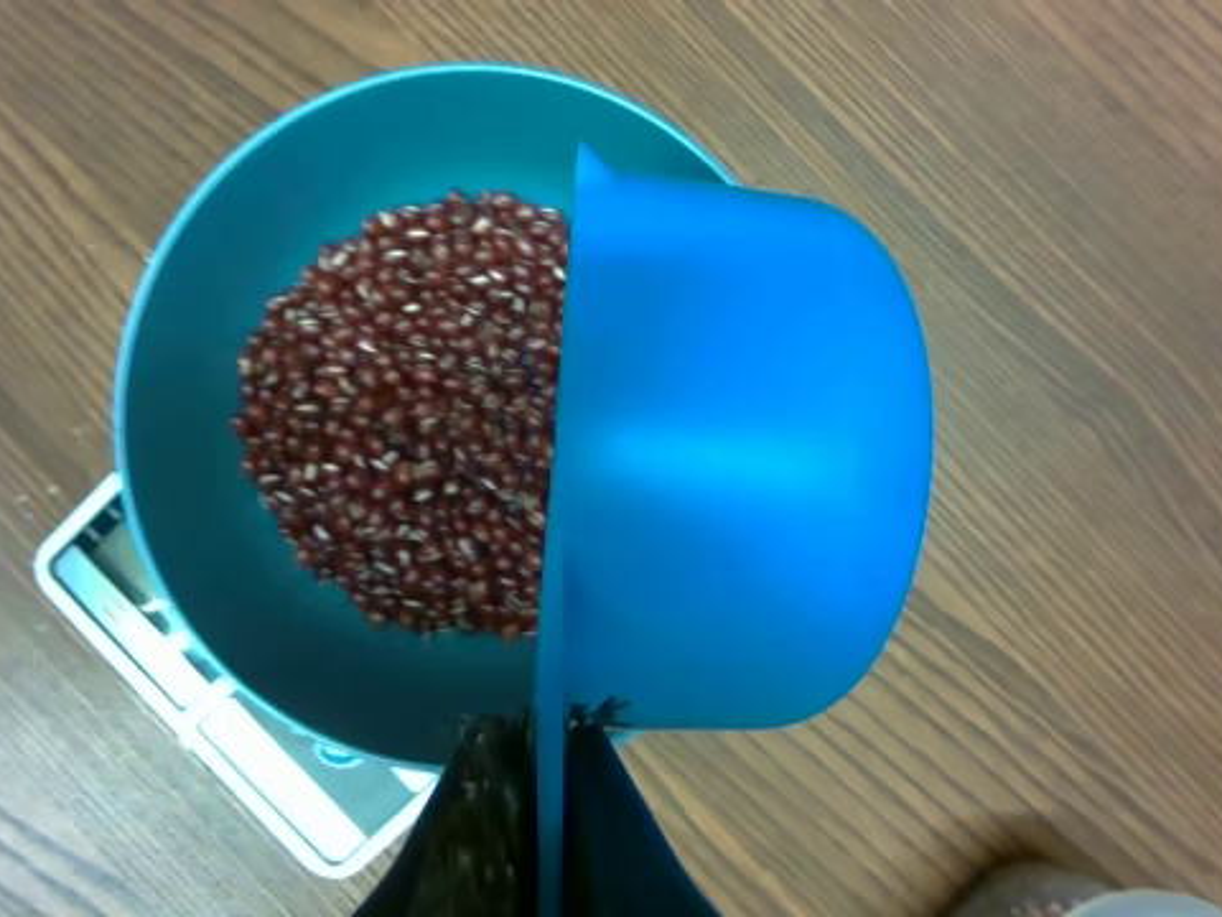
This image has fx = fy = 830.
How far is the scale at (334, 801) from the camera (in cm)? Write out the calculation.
True size ~ 15.2 cm
Opposite edges: (58, 526), (390, 838)
Apparent size = sqrt((390 - 58)**2 + (838 - 526)**2) = 456 px
Depth = focal length * true size / apparent size = 830 * 15.2 / 456 = 27.7 cm
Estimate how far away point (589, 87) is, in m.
0.19
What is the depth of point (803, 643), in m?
0.10
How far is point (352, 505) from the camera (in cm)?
23.2
